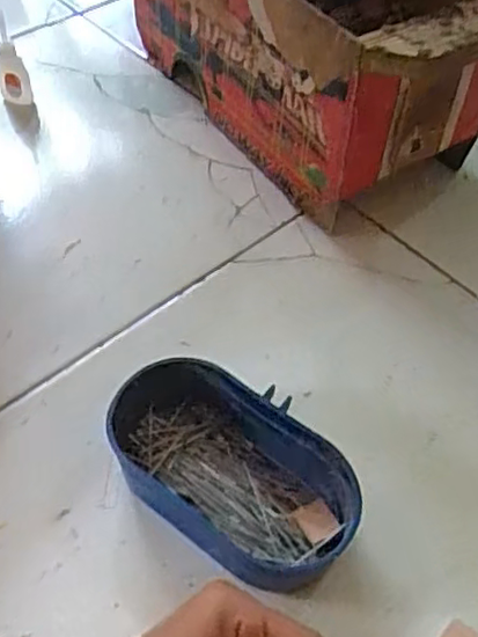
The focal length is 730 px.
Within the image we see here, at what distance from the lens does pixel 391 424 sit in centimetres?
49.7

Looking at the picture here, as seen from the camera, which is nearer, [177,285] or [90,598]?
[90,598]

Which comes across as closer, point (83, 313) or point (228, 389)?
point (228, 389)

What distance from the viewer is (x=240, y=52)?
59.0 cm

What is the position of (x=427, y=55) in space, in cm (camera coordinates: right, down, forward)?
(12.1, -16.9, 45.2)

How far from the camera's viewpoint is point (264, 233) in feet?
1.934

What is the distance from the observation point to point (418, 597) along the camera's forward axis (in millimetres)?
428

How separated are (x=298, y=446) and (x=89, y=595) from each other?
0.142 metres

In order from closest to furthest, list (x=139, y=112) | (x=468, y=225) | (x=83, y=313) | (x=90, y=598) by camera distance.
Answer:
(x=90, y=598) < (x=83, y=313) < (x=468, y=225) < (x=139, y=112)

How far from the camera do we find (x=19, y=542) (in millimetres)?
448

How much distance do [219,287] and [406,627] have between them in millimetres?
258

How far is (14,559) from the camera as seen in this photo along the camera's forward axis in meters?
0.443

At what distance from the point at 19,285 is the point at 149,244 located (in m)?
0.105

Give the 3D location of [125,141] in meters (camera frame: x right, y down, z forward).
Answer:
(-0.107, -0.166, 0.677)

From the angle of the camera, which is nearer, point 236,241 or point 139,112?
point 236,241

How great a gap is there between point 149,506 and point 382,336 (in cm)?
20.5

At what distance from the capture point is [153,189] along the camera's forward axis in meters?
0.637

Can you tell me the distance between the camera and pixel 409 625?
1.368 ft

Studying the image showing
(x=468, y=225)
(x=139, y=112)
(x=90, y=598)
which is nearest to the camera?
(x=90, y=598)

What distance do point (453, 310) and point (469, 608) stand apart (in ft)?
0.699

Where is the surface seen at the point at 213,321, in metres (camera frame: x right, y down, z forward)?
(-0.018, 0.001, 0.537)

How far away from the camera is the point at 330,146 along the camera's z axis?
1.767 ft

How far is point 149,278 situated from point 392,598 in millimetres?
279
